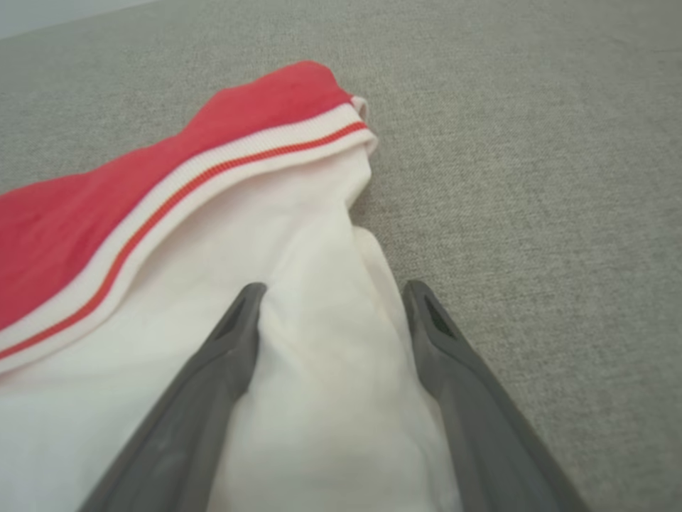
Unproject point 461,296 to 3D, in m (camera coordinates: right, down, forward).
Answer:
(0.035, 0.012, 0.099)

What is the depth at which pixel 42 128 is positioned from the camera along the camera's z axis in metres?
0.17

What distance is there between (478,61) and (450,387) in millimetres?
151

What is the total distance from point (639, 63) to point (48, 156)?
0.26m

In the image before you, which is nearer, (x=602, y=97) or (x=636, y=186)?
(x=636, y=186)

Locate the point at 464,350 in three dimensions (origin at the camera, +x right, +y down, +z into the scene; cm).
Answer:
(2.9, 2.2, 7.8)

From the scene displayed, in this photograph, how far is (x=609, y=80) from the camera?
0.15 metres

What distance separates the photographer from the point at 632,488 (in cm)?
7.1

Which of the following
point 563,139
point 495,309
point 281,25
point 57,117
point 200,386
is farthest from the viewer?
point 281,25

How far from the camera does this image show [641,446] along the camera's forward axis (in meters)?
0.07

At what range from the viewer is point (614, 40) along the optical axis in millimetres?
166

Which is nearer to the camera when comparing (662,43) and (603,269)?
(603,269)

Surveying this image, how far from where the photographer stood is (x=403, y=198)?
0.390ft

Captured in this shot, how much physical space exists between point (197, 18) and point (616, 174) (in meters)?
0.25

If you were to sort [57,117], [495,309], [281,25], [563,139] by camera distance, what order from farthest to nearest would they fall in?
1. [281,25]
2. [57,117]
3. [563,139]
4. [495,309]

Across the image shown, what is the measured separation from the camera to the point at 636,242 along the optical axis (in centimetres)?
10.2

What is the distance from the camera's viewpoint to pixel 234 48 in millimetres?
190

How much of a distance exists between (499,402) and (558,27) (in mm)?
198

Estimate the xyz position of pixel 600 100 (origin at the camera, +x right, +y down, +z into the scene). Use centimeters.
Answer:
(10.5, -6.3, 13.9)

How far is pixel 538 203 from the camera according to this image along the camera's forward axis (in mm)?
113

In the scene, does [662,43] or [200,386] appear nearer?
[200,386]

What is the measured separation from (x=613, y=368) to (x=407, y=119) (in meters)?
0.11
